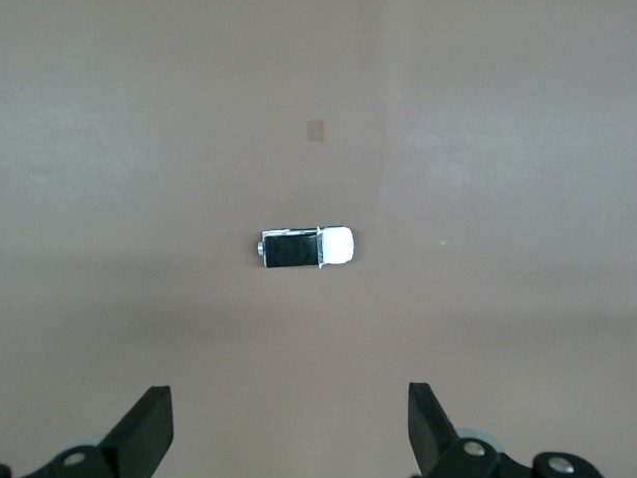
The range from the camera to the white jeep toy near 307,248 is 53 cm.
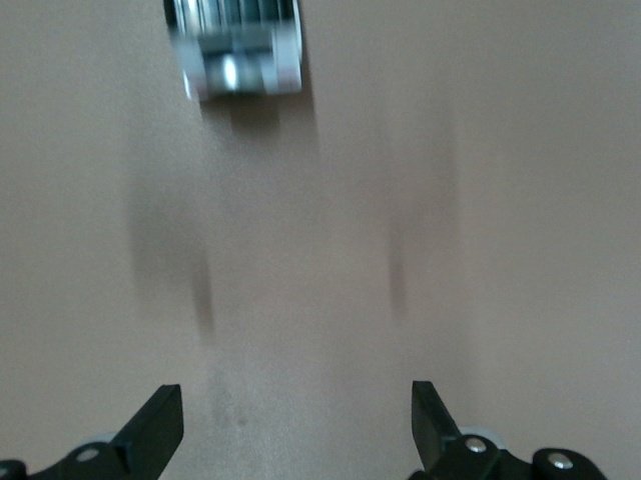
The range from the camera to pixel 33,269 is 17 cm.
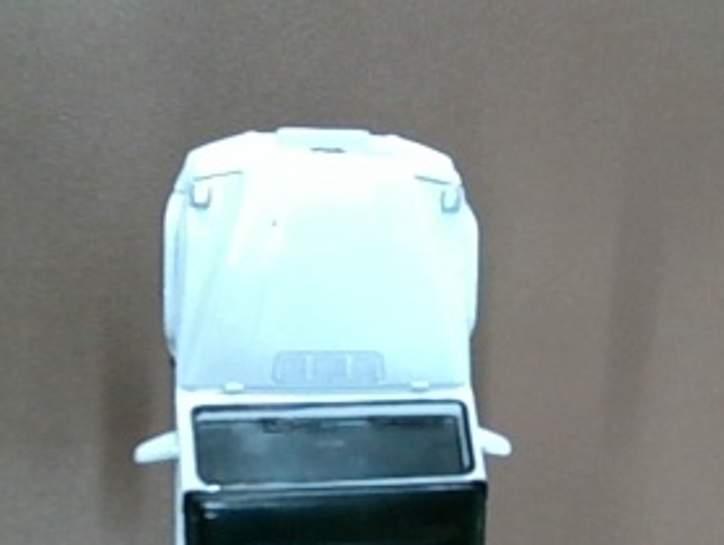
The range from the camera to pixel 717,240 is 20 cm.
